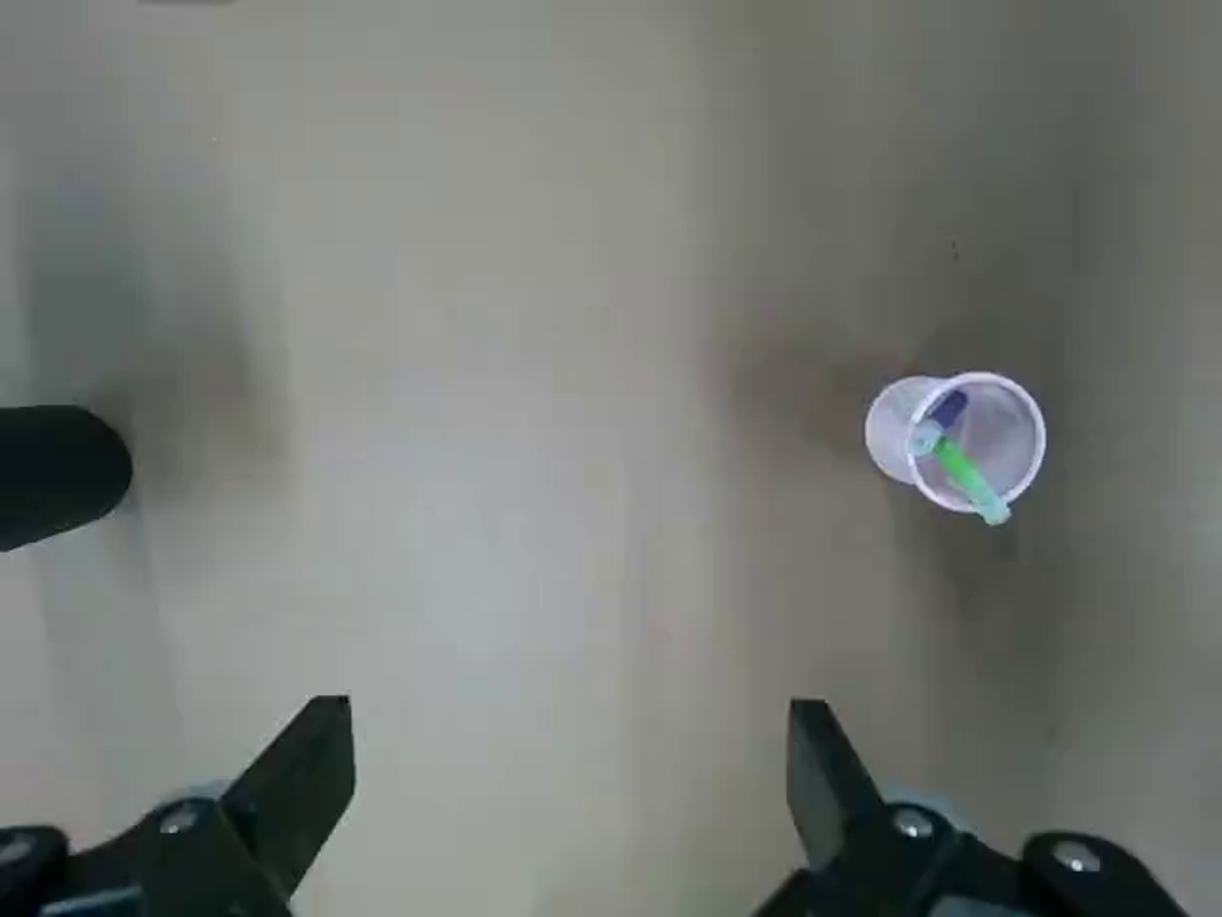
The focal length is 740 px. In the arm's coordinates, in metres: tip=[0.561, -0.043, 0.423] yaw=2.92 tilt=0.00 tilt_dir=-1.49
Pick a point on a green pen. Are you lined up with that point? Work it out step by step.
Green pen: pixel (967, 478)
Going straight down, the gripper lands at: (613, 466)
Error right in the picture: about 0.231 m
Error up in the picture: about 0.002 m
Picture right, in the arm's axes = (cos(yaw), sin(yaw)) = (cos(2.92), sin(2.92)) = (-0.976, 0.220)
Picture up, in the arm's axes = (-sin(yaw), cos(yaw)) = (-0.220, -0.976)
Move = error right * picture right + error up * picture up = 0.231 * (-0.976, 0.220) + 0.002 * (-0.220, -0.976) = (-0.226, 0.049) m
Goal = tip + move = (0.561, -0.043) + (-0.226, 0.049) = (0.335, 0.006) m
Distance to move = sqrt((-0.226)^2 + 0.049^2) = 0.231 m
Lined up (within 0.02 m)? 0.231 >= 0.02, so no
